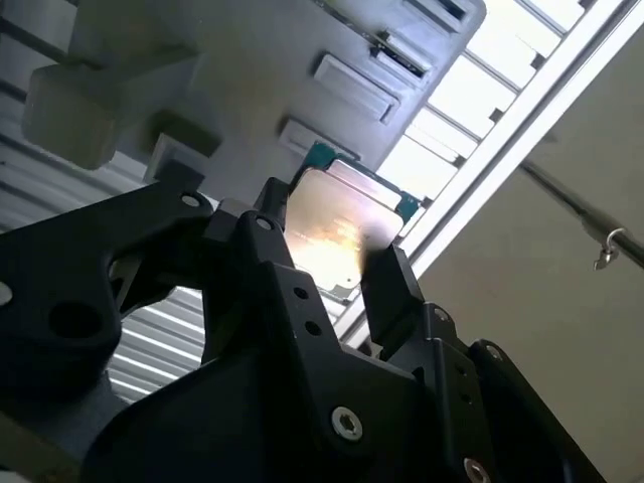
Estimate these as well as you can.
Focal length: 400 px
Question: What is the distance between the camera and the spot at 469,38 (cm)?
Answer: 25.0 cm or so.

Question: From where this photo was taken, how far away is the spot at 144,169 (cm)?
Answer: Roughly 30.4 cm from the viewpoint.

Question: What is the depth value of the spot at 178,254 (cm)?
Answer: Estimated at 10.1 cm.

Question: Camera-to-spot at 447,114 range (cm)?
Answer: Depth: 28.1 cm.

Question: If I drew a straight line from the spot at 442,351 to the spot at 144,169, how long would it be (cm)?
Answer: Approximately 27.9 cm.

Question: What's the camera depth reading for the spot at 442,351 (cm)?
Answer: The spot at 442,351 sits about 9.4 cm away.

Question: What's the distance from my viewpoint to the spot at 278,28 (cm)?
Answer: It's about 24.8 cm away.

